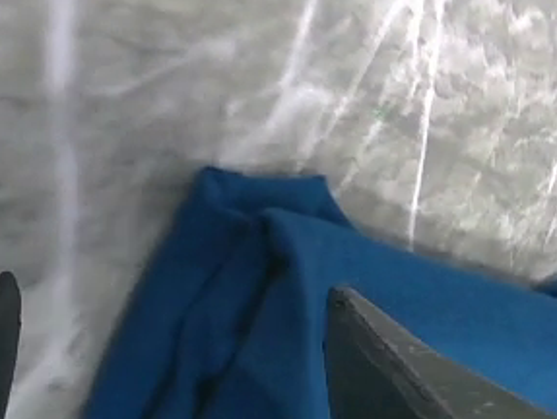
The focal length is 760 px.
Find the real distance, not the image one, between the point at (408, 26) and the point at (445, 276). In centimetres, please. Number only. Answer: 7.6
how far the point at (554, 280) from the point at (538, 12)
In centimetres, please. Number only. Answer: 10.5
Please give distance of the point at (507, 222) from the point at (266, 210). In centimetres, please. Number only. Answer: 10.4
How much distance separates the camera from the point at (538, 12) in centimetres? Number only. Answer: 23.3
